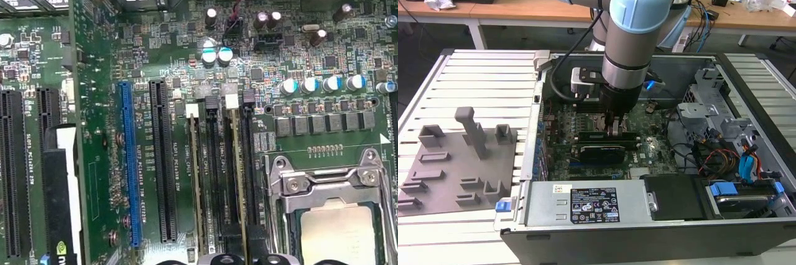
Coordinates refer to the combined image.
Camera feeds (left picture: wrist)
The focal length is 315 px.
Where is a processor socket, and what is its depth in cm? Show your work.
Position in the image: (337, 233)
Edges: (301, 234), (374, 234)
Span in pixels = 374 − 301 = 73 px
True span ≈ 4.3 cm
Depth = focal length × true span ÷ span in pixels = 315 × 4.3 ÷ 73 = 18.6 cm
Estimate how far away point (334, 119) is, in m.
0.183
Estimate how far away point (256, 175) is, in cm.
18.4
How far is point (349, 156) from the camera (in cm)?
18.9
